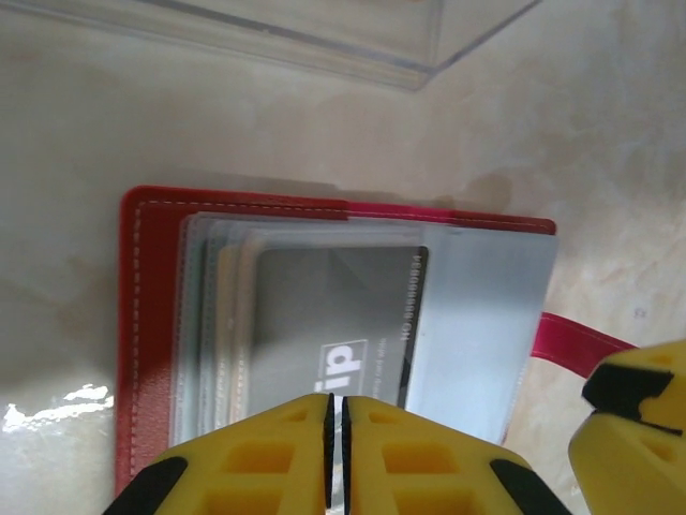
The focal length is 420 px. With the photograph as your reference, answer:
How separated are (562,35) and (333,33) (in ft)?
0.321

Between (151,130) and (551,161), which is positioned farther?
(551,161)

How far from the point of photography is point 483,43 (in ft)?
0.446

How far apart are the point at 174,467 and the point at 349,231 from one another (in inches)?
2.74

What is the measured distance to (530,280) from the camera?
0.159 meters

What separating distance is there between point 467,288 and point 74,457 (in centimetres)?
12.2

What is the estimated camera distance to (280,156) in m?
0.111

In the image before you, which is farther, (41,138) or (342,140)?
(342,140)

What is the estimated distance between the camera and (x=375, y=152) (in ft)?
0.411

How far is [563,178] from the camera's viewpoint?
0.174 m

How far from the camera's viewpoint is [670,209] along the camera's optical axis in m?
0.230

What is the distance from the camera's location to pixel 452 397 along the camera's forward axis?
15.3 centimetres

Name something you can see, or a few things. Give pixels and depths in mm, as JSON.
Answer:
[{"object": "dark grey card", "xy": [333, 323], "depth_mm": 116}]

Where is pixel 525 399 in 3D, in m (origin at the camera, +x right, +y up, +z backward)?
(0.091, -0.067, -0.202)

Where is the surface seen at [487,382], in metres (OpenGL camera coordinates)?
(0.058, -0.046, -0.161)

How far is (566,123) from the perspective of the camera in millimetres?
167

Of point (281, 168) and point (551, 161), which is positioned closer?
point (281, 168)
